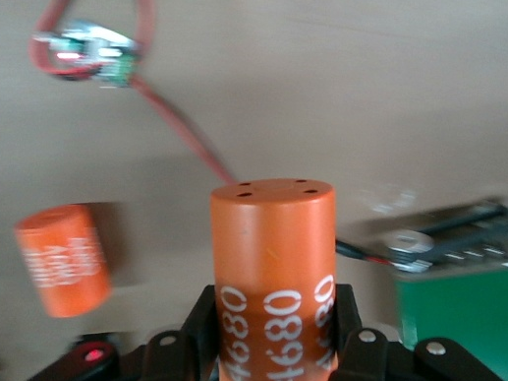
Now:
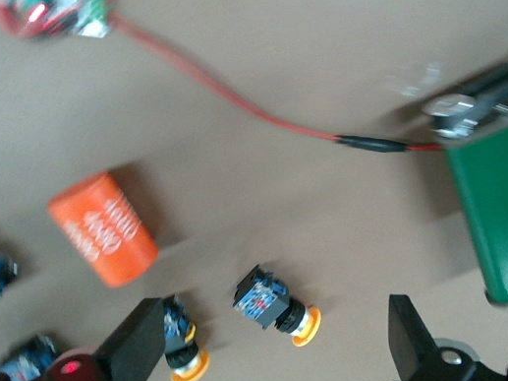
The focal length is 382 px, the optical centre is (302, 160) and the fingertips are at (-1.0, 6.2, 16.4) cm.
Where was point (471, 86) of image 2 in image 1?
[435, 225]
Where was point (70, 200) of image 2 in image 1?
[38, 230]
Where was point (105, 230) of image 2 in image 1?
[64, 265]
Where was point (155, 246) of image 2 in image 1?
[109, 286]
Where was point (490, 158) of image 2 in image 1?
[436, 299]
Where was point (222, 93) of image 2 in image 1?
[212, 165]
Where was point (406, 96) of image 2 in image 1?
[377, 212]
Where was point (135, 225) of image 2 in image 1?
[97, 265]
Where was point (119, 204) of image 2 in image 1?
[88, 243]
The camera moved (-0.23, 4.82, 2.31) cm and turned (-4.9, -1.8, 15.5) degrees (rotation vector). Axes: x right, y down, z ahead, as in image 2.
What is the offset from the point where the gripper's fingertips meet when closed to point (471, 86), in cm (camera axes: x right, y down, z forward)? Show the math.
Match in image 1: (435, 225)
Lens distortion: small
Corrected for the turn = (435, 225) rotated by (4.9, 1.8, -15.5) degrees = (456, 153)
Parallax in y = 153 − 86 = 67 px
Pixels from centre = 153 − 160 = -7 px
Depth = (focal length × move down − pixels from centre × move ahead) / parallax = (382 × 4.82 − (-7) × 2.31) / 67 = (1841.24 − (-16.17)) / 67 = 1857.41 / 67 = 27.7 cm
Right of the camera ≈ 12.4 cm
Down from the camera ≈ -5.5 cm
From the fingertips = (right, down, depth) − fingertips = (12.4, -5.5, 27.7) − (-1.0, 6.2, 16.4) = (13.4, -11.7, 11.3) cm
Between the fingers? no
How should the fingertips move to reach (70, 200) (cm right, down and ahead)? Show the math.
Match in image 1: (38, 230)
Lens distortion: small
Corrected for the turn = (38, 230) rotated by (4.9, 1.8, -15.5) degrees = (83, 259)
Parallax in y = 259 − 200 = 59 px
Pixels from centre = 259 − 160 = 99 px
Depth = (focal length × move down − pixels from centre × move ahead) / parallax = (382 × 4.82 − 99 × 2.31) / 59 = (1841.24 − 228.69) / 59 = 1612.55 / 59 = 27.3 cm
Right of the camera ≈ -16.8 cm
Down from the camera ≈ 2.8 cm
From the fingertips = (right, down, depth) − fingertips = (-16.8, 2.8, 27.3) − (-1.0, 6.2, 16.4) = (-15.8, -3.4, 10.9) cm
Between the fingers? no
